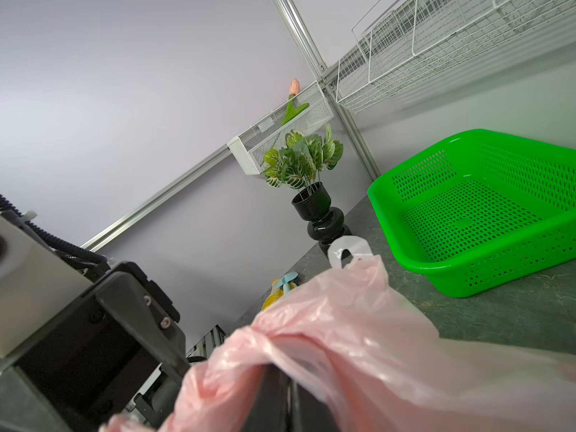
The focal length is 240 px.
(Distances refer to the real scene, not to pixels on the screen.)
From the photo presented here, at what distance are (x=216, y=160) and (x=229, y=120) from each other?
12.0 cm

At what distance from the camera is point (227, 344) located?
7.7 centimetres

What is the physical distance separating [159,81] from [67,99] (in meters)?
0.207

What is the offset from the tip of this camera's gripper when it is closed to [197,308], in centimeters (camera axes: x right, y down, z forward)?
(-25.9, 19.6, 59.7)

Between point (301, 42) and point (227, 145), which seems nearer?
point (227, 145)

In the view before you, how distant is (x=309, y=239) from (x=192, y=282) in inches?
14.73

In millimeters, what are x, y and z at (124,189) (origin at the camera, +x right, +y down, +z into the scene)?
(-415, -63, 609)

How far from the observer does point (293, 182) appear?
0.563m

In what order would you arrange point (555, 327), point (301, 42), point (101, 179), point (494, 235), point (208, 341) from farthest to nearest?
point (301, 42) > point (208, 341) > point (101, 179) > point (494, 235) > point (555, 327)

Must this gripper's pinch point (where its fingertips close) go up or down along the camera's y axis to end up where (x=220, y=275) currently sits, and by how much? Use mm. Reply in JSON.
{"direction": "down", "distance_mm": 113}

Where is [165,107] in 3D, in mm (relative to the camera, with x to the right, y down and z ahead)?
(-326, -268, 630)

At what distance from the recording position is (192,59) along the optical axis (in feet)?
2.123

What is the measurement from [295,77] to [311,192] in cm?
38.6

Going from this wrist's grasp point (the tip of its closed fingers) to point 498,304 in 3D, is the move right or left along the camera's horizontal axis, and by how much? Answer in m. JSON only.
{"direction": "right", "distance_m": 0.285}

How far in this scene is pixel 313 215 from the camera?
0.594 meters

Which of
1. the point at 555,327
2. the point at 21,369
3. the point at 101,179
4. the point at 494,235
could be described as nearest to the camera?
the point at 21,369

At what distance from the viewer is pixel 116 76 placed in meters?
0.585

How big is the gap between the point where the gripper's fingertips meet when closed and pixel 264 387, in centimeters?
2.5

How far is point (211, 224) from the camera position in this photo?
0.691m

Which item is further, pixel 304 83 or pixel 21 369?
pixel 304 83

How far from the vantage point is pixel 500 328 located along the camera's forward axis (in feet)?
1.022

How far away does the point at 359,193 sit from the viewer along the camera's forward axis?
0.866 m

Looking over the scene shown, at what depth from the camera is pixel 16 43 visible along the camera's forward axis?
51.2 cm

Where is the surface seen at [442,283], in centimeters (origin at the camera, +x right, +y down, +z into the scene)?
(22.4, 9.1, 35.5)

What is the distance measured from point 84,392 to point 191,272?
1.890 feet

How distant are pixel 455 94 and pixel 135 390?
2.322 feet

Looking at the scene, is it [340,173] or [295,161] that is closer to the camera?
[295,161]
